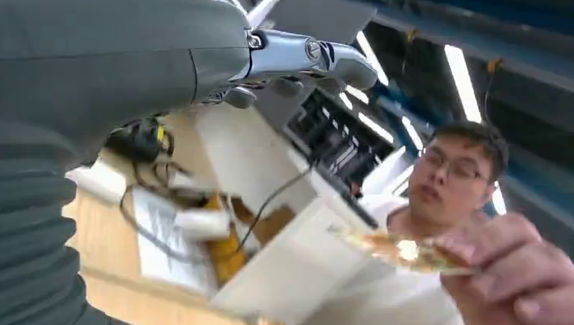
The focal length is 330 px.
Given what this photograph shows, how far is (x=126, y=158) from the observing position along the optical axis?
0.633 metres

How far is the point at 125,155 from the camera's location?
24.80 inches

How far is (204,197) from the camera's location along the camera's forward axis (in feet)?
2.263

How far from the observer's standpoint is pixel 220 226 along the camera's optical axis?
0.588m

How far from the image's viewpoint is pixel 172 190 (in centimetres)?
66.8

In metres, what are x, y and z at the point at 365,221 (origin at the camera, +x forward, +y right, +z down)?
(0.526, 0.125, 0.093)

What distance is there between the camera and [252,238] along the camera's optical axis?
0.614 meters

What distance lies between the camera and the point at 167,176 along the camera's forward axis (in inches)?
26.91

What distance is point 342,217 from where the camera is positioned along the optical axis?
495 mm

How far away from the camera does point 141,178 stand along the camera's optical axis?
2.041 ft
